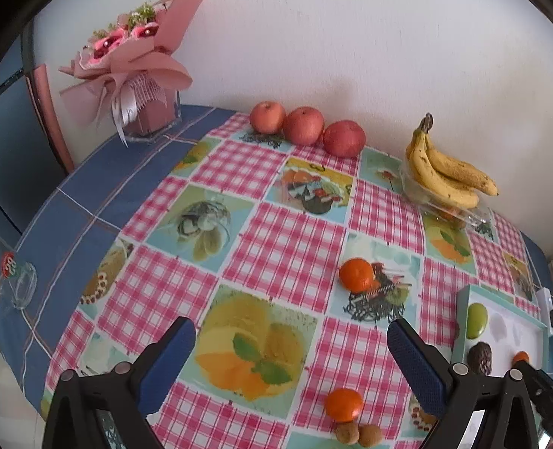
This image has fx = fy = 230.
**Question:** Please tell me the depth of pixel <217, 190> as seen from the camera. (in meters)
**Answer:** Somewhere near 0.329 meters.

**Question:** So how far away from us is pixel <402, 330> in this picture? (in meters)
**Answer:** About 0.084 meters.

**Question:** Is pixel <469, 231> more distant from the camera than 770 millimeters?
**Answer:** No.

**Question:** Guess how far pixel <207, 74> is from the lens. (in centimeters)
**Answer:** Its depth is about 45.8 centimeters.

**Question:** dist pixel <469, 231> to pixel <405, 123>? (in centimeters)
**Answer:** About 25.1 centimeters, straight-line.

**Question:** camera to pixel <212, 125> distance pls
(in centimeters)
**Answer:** It's roughly 45.6 centimeters from the lens.

